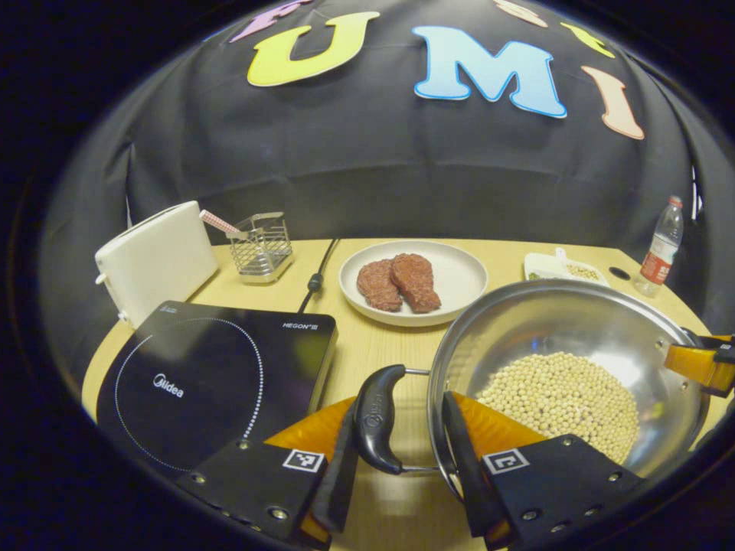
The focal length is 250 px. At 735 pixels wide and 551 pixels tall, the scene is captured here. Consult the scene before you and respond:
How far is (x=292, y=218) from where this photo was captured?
584 millimetres

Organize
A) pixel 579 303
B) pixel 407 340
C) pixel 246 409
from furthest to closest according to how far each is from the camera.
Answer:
1. pixel 407 340
2. pixel 579 303
3. pixel 246 409

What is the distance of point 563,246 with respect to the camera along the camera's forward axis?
462mm

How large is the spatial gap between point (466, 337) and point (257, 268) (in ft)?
1.219

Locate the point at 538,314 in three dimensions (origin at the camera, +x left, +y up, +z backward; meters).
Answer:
(-0.166, -0.043, -0.195)

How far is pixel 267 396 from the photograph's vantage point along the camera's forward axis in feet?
0.489

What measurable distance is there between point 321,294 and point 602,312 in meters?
0.379

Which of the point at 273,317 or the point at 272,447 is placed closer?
the point at 272,447

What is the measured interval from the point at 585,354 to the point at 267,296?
455 mm

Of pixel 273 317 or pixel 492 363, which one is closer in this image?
pixel 492 363

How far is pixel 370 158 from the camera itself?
488mm

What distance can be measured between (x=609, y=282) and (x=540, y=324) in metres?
0.308

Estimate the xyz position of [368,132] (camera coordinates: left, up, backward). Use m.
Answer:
(0.011, 0.354, -0.453)

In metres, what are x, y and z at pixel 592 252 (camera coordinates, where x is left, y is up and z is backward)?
(-0.546, 0.070, -0.412)

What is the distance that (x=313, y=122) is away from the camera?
0.440 m

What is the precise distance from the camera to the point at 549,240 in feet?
1.677

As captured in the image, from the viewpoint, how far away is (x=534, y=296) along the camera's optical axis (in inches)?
7.46

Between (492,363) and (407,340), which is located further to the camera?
(407,340)

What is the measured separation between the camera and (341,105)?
0.415m

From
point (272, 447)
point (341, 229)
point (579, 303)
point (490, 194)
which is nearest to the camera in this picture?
point (272, 447)

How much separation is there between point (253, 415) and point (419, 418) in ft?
0.455

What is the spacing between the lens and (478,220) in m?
0.529

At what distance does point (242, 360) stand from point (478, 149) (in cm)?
58.7
